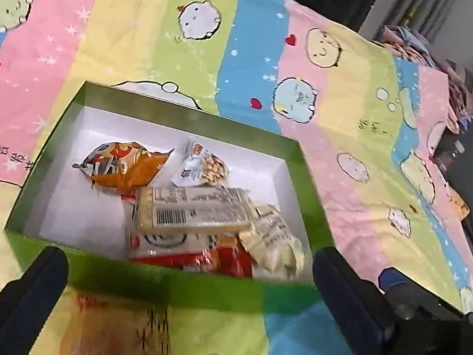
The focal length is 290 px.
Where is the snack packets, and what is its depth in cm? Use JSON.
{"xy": [193, 219], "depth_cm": 25.0}
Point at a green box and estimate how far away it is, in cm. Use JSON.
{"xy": [166, 286], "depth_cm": 19.6}
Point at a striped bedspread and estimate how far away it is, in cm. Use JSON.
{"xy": [116, 28], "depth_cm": 42.0}
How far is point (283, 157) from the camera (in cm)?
37.3
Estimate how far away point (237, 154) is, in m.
0.370
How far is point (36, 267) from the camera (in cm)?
8.6
